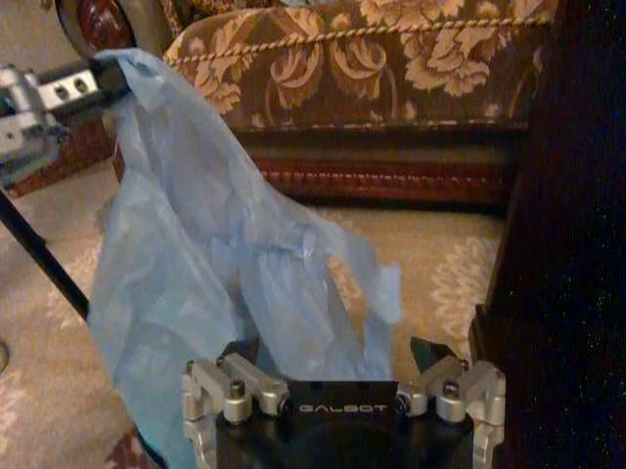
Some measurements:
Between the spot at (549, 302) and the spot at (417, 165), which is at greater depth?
spot at (417, 165)
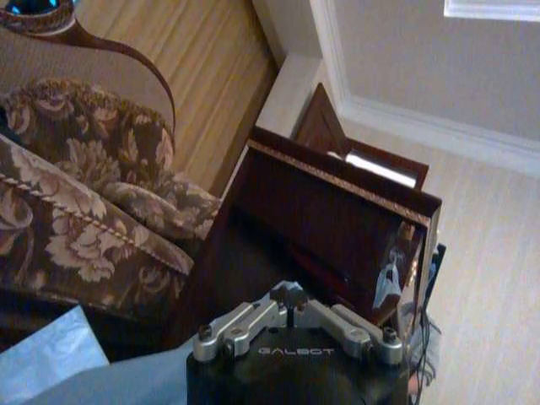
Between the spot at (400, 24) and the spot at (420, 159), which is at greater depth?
spot at (420, 159)
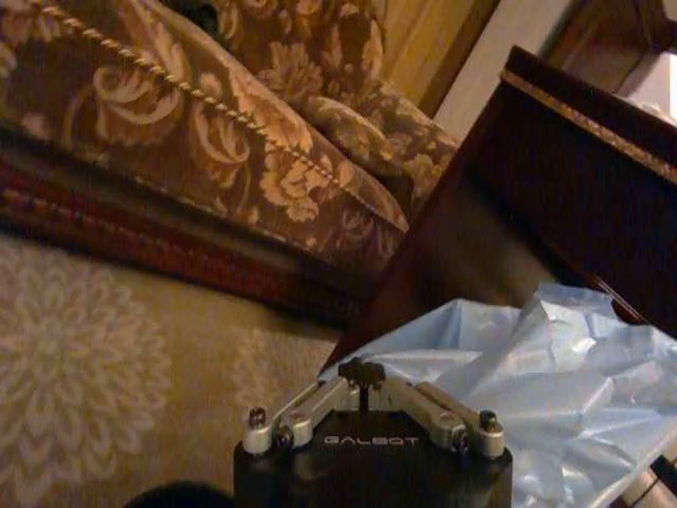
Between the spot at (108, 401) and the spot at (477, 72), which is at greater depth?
spot at (477, 72)
